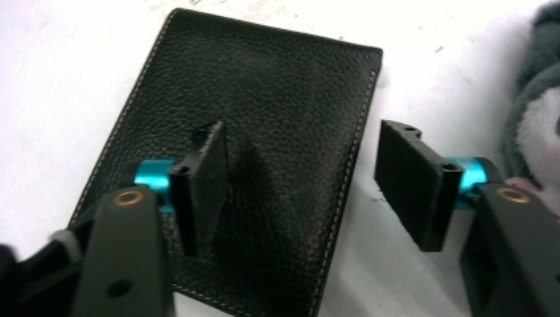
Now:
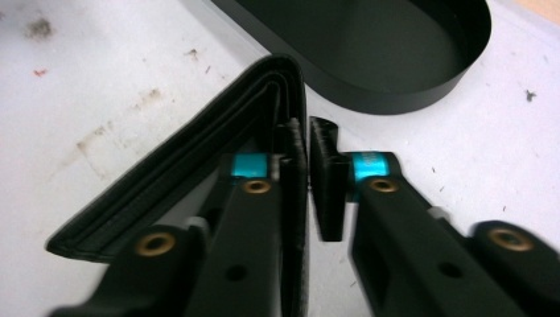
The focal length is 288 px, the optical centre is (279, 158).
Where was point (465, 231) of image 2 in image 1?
out of view
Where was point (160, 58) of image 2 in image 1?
out of view
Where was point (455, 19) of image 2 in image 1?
out of view
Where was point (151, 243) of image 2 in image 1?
on the gripper
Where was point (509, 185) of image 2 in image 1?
out of view
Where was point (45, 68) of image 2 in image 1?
out of view
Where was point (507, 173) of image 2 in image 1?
out of view
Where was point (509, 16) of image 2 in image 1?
out of view
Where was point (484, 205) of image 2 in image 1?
out of view
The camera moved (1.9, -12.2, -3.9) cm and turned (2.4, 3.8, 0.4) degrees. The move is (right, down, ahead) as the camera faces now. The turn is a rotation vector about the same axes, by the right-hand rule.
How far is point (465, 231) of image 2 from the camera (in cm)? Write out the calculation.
Match in image 1: out of view, so can't triangulate
Estimated depth ≈ 18.4 cm
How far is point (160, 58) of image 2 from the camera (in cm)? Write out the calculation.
Match in image 1: out of view, so can't triangulate
Estimated depth ≈ 25.3 cm
